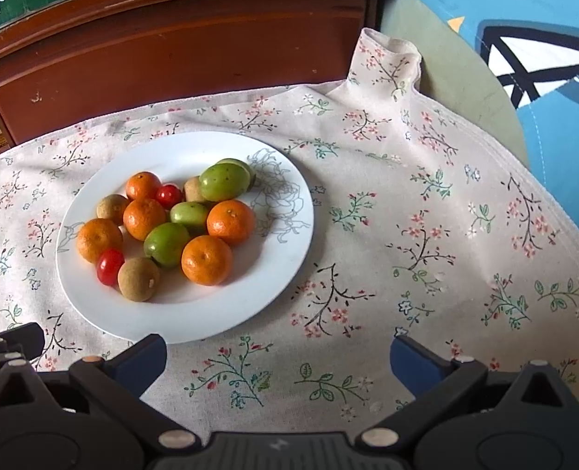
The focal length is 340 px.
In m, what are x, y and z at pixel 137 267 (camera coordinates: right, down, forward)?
(-0.096, 0.020, 0.204)

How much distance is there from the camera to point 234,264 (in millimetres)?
233

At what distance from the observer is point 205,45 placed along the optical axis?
12.11 inches

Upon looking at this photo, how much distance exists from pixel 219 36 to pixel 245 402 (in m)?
0.32

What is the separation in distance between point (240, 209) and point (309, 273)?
64 millimetres

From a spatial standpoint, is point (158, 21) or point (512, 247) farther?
point (158, 21)

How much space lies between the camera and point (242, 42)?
1.031 ft

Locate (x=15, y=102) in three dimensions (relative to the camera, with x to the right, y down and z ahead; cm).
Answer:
(-30.7, -15.8, 27.8)

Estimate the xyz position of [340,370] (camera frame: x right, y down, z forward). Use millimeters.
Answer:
(30, 80, 191)

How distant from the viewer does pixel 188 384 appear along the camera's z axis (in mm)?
184

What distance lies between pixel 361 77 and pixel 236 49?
0.13 metres

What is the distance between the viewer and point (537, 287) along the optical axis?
184mm

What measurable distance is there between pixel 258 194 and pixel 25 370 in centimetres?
22.4

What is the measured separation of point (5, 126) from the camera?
299mm

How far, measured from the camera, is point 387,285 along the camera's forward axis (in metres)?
0.22

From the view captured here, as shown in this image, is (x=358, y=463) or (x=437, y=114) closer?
(x=358, y=463)

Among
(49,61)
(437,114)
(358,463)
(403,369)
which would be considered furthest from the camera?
(49,61)

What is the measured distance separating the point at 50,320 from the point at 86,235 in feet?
0.23

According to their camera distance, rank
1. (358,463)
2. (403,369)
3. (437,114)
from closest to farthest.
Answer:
(358,463)
(403,369)
(437,114)

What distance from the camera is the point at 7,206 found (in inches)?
10.97

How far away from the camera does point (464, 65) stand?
0.721 feet

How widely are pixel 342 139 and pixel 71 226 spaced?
0.859ft

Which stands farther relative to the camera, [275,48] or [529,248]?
[275,48]
